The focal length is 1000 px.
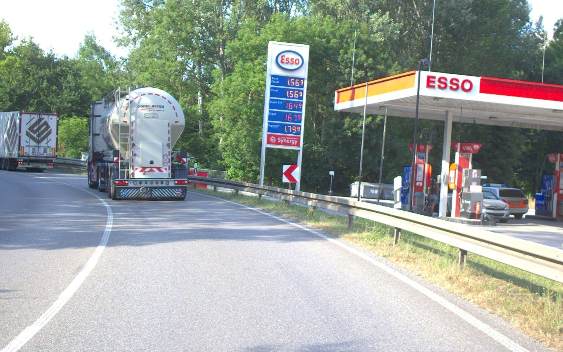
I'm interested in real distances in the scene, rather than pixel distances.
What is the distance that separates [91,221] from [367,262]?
33.6ft

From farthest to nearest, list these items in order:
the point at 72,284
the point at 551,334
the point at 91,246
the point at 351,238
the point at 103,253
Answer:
1. the point at 351,238
2. the point at 91,246
3. the point at 103,253
4. the point at 72,284
5. the point at 551,334

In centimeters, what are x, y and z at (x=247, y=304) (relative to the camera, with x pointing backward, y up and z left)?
(-1045, -137, 34)

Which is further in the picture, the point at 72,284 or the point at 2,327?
the point at 72,284

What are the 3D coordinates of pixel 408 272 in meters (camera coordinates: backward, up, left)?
(-13.65, -1.35, -1.75)

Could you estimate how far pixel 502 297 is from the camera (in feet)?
36.3

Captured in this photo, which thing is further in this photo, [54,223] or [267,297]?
[54,223]

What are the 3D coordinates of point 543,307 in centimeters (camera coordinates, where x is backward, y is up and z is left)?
(-1001, -134, -263)

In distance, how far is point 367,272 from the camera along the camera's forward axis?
1358cm

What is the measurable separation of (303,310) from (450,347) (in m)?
2.25

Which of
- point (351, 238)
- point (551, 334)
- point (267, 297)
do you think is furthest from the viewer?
point (351, 238)

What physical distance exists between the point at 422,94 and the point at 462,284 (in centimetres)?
2620

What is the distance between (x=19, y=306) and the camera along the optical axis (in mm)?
10195

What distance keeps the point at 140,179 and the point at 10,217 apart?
886 centimetres

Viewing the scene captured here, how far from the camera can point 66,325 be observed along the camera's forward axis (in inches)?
362

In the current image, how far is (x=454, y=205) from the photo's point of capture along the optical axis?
141 ft

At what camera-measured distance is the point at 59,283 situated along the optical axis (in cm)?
1209

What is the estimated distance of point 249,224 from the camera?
23005 mm

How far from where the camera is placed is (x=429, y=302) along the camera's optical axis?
1082cm

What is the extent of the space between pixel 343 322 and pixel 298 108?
34087 mm

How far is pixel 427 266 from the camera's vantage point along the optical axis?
14101 mm

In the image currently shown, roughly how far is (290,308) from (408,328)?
5.26 ft

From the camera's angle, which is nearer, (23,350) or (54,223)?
(23,350)
